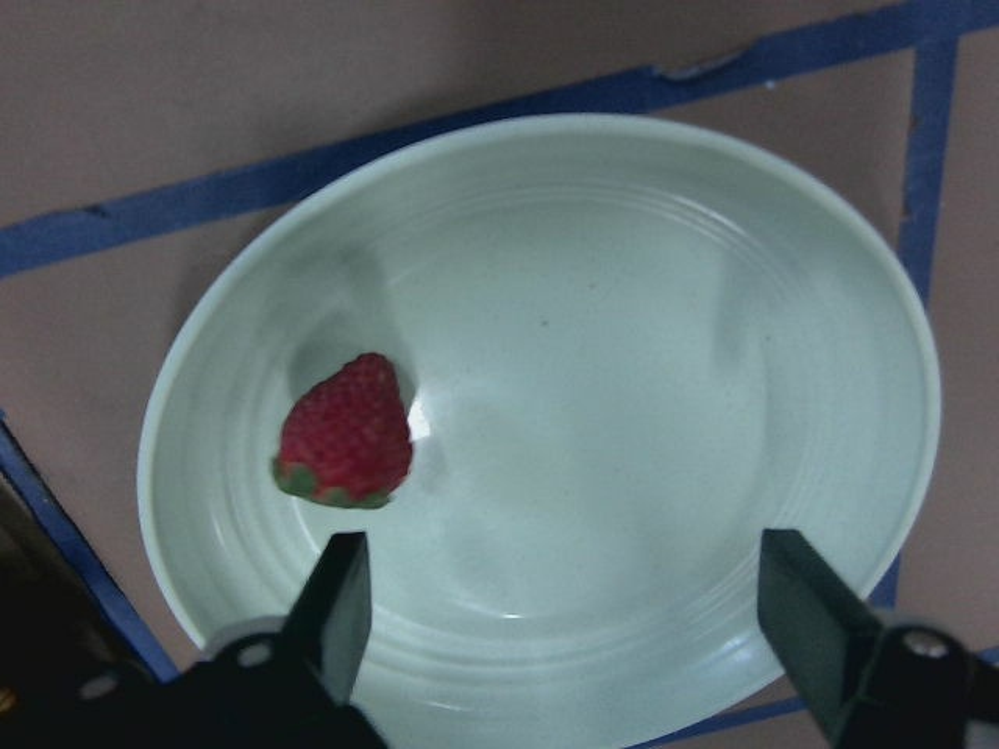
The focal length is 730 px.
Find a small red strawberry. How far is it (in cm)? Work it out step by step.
Position in the image: (345, 453)
Edge pixels: (330, 504), (370, 353)
Span in the image = sqrt((370 - 330)^2 + (504 - 353)^2) = 156 px
True span ≈ 3.6 cm
Distance from the camera = focal length * true span / span in the image = 730 * 3.6 / 156 = 16.8 cm
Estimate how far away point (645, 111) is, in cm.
16.0
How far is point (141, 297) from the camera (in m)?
0.167
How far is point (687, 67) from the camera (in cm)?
15.6
